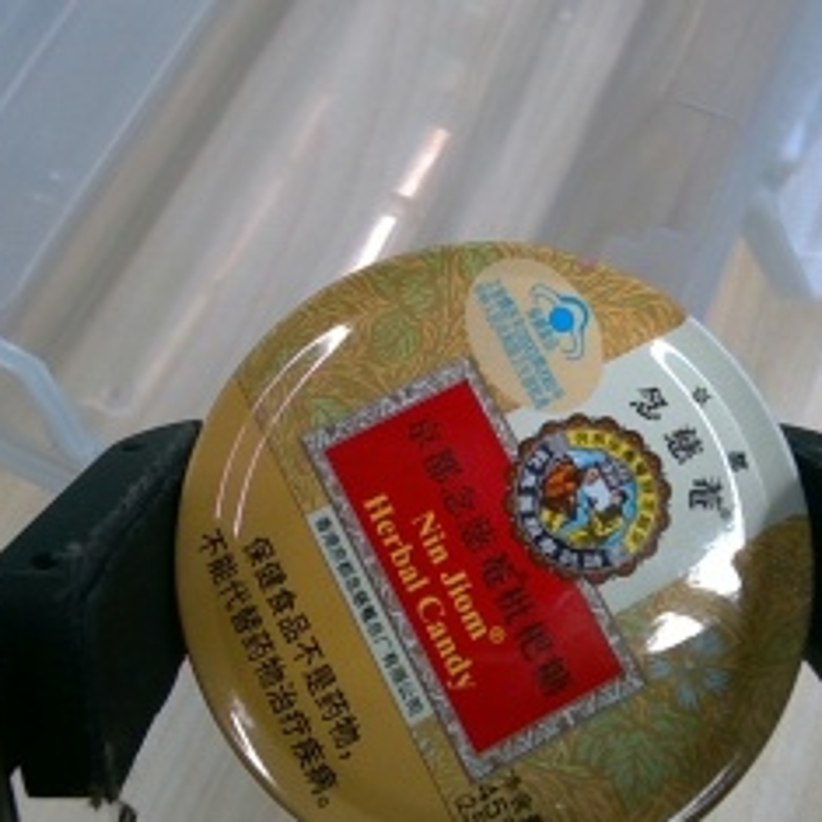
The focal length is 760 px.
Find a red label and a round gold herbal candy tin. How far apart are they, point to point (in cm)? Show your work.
Red label: pixel (519, 652), depth ≈ 7.6 cm
Round gold herbal candy tin: pixel (491, 550), depth ≈ 7.8 cm
Offset across the image ≈ 1.0 cm
Depth offset = 7.8 - 7.6 = 0.2 cm
Total distance = √(offset across the image² + depth offset²) = √(1.0² + 0.2²) = 1.0 cm
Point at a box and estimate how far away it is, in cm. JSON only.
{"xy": [22, 194], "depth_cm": 28.3}
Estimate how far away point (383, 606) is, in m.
0.078
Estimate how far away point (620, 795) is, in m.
0.075
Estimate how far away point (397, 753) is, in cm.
7.6
